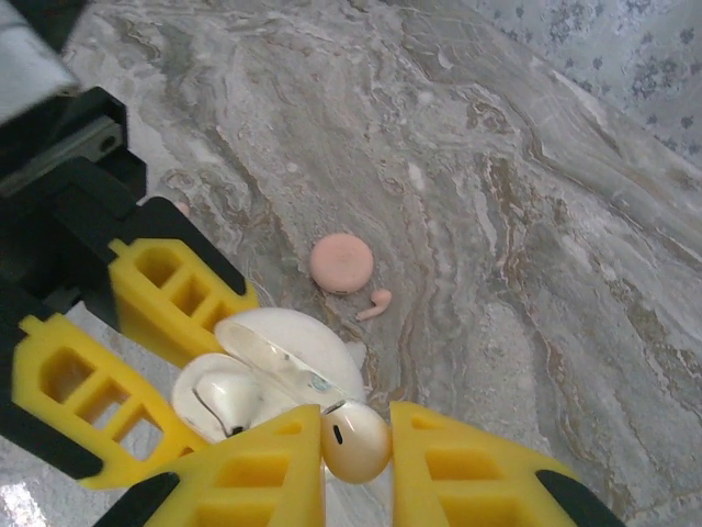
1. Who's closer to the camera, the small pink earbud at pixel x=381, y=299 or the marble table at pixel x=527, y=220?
The small pink earbud
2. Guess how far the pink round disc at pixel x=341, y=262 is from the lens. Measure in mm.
323 millimeters
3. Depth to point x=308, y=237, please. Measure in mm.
355 millimeters
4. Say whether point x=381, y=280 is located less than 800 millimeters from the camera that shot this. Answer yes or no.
Yes
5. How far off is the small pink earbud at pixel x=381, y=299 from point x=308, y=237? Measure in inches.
3.2 inches
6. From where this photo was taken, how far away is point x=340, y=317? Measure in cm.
32.4 centimeters
